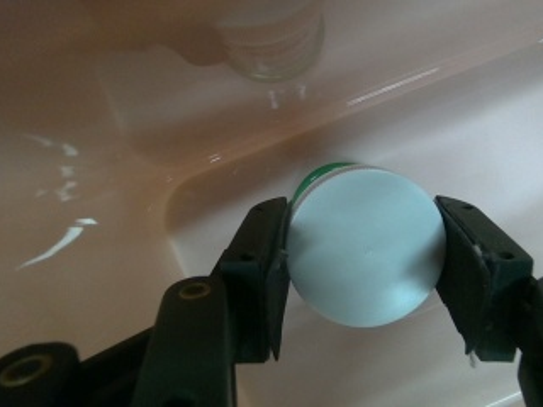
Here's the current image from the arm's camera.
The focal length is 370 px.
<question>Locate the round white-capped container with one point. It may not be in the frame, in which case answer "skip".</question>
<answer>(362, 246)</answer>
